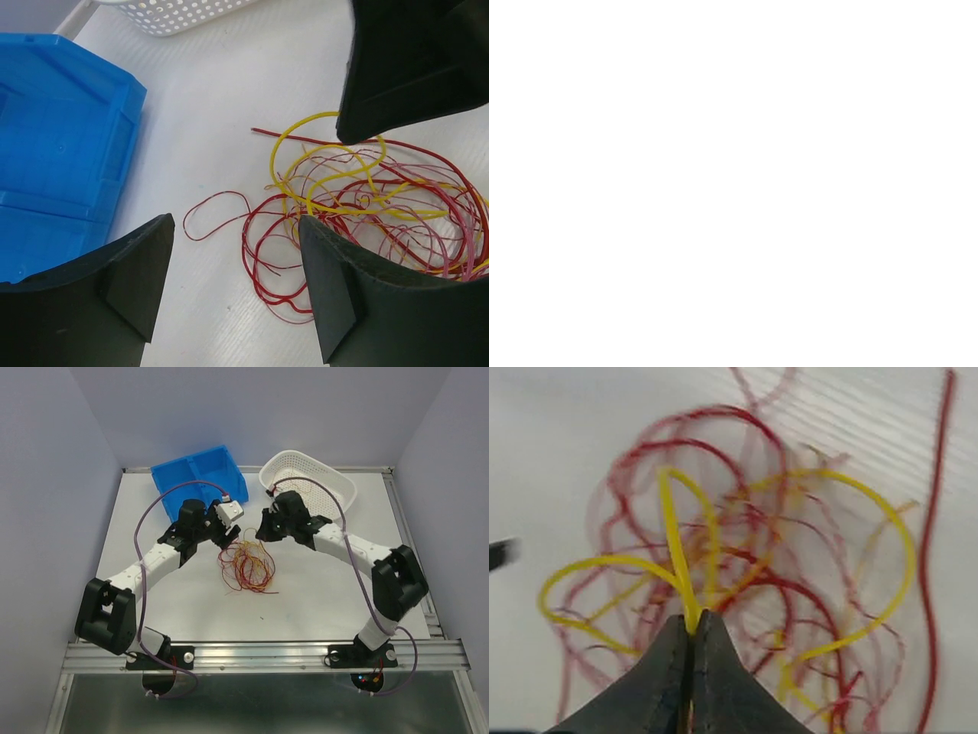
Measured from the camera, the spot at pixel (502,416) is 0.340 m away.
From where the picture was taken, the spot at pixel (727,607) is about 0.287 m away.
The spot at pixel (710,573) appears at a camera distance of 0.289 m.
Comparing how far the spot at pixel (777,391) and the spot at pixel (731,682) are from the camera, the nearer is the spot at pixel (731,682).
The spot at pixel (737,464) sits 0.280 m from the camera.
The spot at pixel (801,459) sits 0.267 m from the camera.
